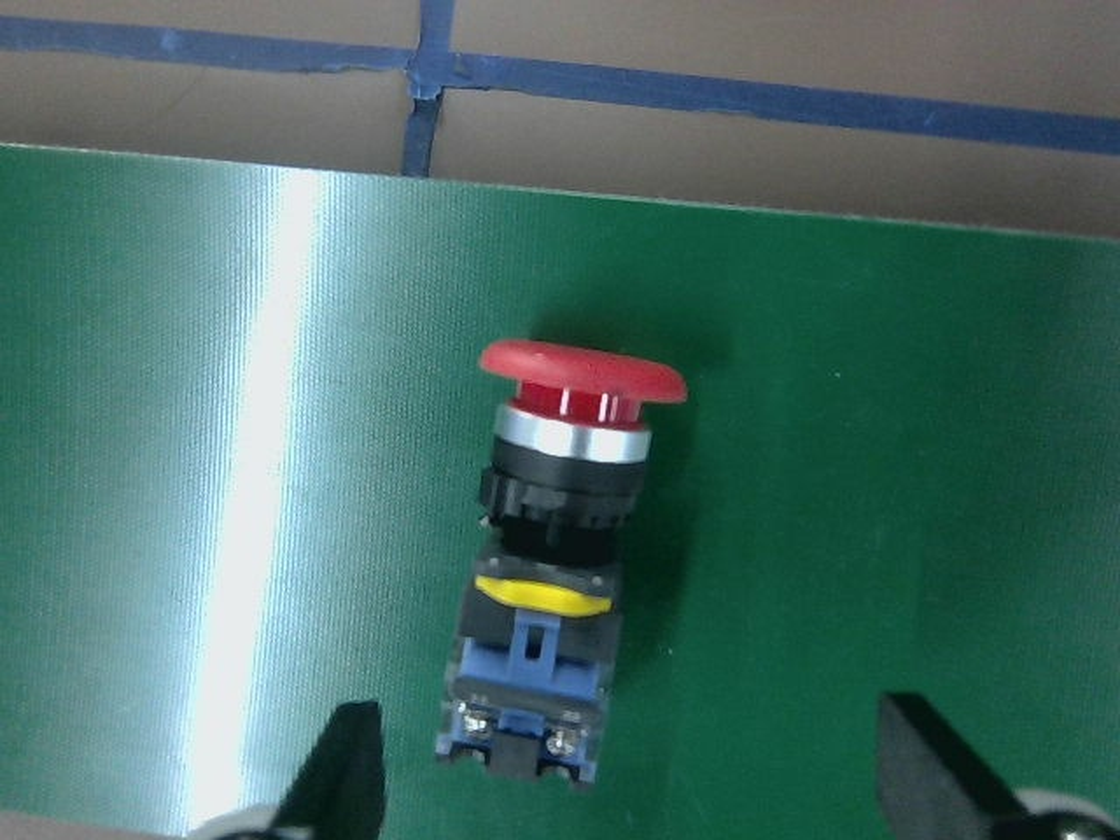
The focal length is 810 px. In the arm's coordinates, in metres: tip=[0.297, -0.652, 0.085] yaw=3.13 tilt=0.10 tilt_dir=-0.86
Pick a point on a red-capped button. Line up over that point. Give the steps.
Red-capped button: at (578, 377)
Where the gripper would land: (625, 693)
Offset right in the picture ~ -0.008 m
Offset up in the picture ~ 0.068 m
Picture right, in the arm's axes = (cos(yaw), sin(yaw)) = (cos(3.13), sin(3.13)) = (-1.000, 0.012)
Picture up, in the arm's axes = (-sin(yaw), cos(yaw)) = (-0.012, -1.000)
Move = offset right * picture right + offset up * picture up = -0.008 * (-1.000, 0.012) + 0.068 * (-0.012, -1.000) = (0.007, -0.068) m
Goal = tip + move = (0.297, -0.652) + (0.007, -0.068) = (0.304, -0.720) m
Distance to move = sqrt(0.007**2 + (-0.068)**2) = 0.068 m
Lined up already (within 0.02 m)? 0.068 >= 0.02, so no
